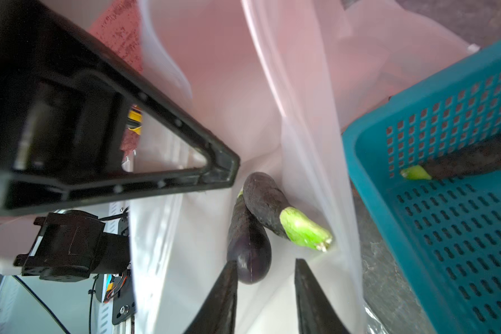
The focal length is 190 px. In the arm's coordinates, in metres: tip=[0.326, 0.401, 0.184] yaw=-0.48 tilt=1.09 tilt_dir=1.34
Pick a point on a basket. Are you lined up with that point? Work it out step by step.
Basket: at (458, 228)
Where the gripper would land, going straight down: (325, 285)
Error right in the picture: about 0.141 m
Error up in the picture: about 0.046 m
Picture right, in the arm's axes = (cos(yaw), sin(yaw)) = (cos(-0.48), sin(-0.48)) = (0.887, -0.462)
Picture up, in the arm's axes = (-sin(yaw), cos(yaw)) = (0.462, 0.887)
Move = error right * picture right + error up * picture up = 0.141 * (0.887, -0.462) + 0.046 * (0.462, 0.887) = (0.146, -0.024) m
New position = tip + move = (0.326, 0.401) + (0.146, -0.024) = (0.472, 0.377) m
Length of the move = sqrt(0.146^2 + (-0.024)^2) = 0.148 m
Lined up (within 0.02 m)? 0.148 >= 0.02, so no
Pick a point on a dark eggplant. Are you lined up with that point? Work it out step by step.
Dark eggplant: at (487, 152)
Where the gripper would land, going straight down: (325, 285)
Error right in the picture: about 0.178 m
Error up in the picture: about 0.102 m
Picture right, in the arm's axes = (cos(yaw), sin(yaw)) = (cos(-0.48), sin(-0.48)) = (0.887, -0.462)
Picture up, in the arm's axes = (-sin(yaw), cos(yaw)) = (0.462, 0.887)
Move = error right * picture right + error up * picture up = 0.178 * (0.887, -0.462) + 0.102 * (0.462, 0.887) = (0.205, 0.008) m
New position = tip + move = (0.326, 0.401) + (0.205, 0.008) = (0.531, 0.409) m
Length of the move = sqrt(0.205^2 + 0.008^2) = 0.205 m
Lined up (within 0.02 m)? 0.205 >= 0.02, so no
